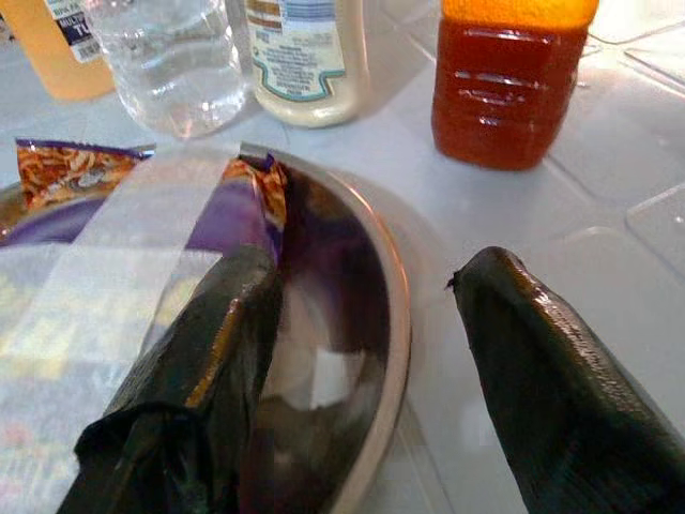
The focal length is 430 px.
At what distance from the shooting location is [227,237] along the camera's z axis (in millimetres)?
129

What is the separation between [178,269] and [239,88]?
136mm

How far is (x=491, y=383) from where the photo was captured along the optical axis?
0.08 meters

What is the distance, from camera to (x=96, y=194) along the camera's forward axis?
144 millimetres

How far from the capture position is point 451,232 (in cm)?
17.3

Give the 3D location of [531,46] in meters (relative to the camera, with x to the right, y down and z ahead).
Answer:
(0.067, -0.073, 0.153)

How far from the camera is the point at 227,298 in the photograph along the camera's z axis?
72 mm

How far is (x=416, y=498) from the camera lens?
10.7 centimetres

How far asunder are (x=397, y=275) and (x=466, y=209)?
0.07 m

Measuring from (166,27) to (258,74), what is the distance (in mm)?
44

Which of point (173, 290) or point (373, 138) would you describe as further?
point (373, 138)

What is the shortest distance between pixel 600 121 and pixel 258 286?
21.7 centimetres

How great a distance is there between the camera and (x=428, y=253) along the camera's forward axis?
166mm

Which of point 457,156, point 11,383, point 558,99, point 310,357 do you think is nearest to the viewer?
point 11,383

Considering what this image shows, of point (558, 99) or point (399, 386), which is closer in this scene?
point (399, 386)

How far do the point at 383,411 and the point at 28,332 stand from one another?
94 mm

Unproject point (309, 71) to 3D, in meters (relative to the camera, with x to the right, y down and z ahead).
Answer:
(-0.015, -0.082, 0.198)

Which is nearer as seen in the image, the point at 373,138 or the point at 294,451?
the point at 294,451

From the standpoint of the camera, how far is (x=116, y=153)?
0.16 m

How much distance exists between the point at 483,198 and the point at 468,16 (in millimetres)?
71

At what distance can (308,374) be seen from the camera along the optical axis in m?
0.13

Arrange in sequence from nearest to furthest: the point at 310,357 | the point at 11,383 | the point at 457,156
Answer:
the point at 11,383 → the point at 310,357 → the point at 457,156

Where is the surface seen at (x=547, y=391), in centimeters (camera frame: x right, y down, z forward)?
(3.0, 2.1, 6.3)
